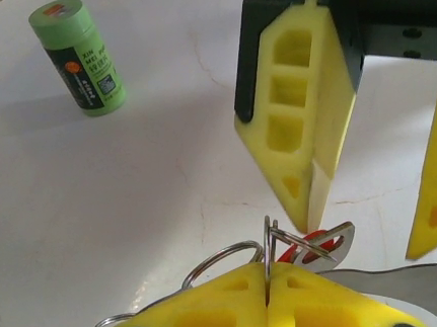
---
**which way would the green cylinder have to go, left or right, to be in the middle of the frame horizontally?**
right

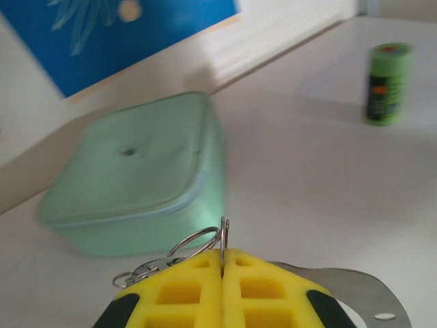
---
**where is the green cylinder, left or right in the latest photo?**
right

